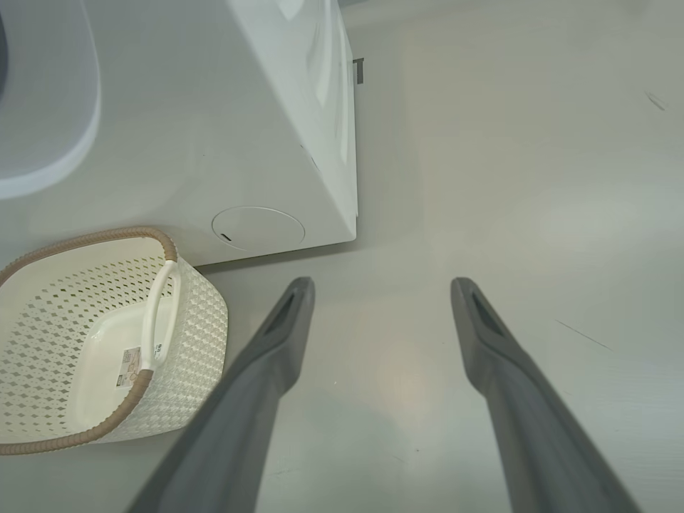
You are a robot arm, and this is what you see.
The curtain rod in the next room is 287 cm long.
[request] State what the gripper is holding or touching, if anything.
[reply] Nothing
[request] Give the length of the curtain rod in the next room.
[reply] 287 cm
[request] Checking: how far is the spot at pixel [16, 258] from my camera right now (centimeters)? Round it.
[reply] 48 centimeters
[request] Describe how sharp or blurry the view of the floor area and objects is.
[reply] The view is mostly clear, though slightly soft in places.
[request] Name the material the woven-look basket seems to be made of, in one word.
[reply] Plastic
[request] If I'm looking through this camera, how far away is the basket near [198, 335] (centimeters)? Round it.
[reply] 40 centimeters
